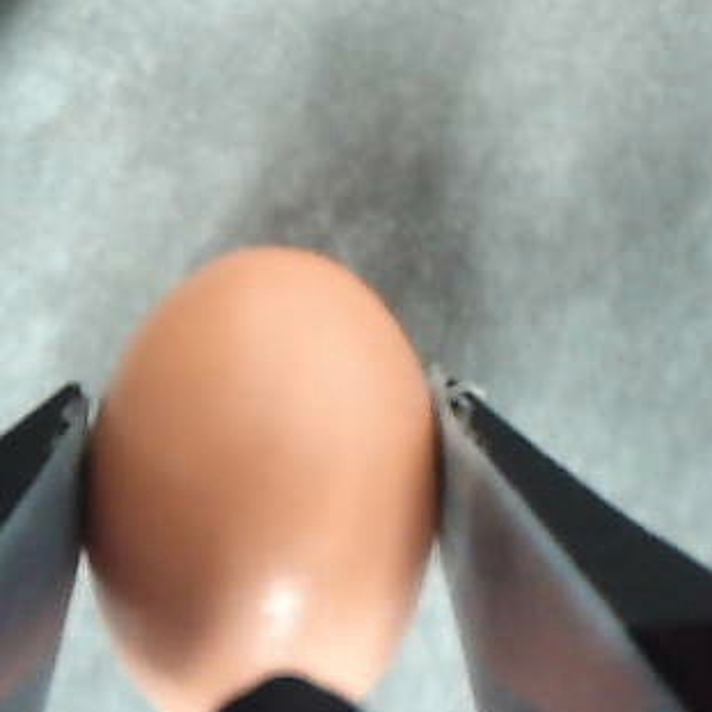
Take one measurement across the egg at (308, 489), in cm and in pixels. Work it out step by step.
Physical size ≈ 3.8 cm
Edges: (88, 489), (436, 489)
Apparent size = 436 − 88 = 348 px
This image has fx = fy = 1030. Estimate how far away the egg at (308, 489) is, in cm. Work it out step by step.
Depth = focal length × physical size ÷ apparent size = 1030 × 3.8 ÷ 348 = 11.2 cm
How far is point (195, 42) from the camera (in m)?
0.14
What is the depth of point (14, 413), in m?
0.15
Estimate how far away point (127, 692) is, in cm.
14.7
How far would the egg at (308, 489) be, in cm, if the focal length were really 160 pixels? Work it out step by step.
Depth = focal length × physical size ÷ apparent size = 160 × 3.8 ÷ 348 = 1.7 cm
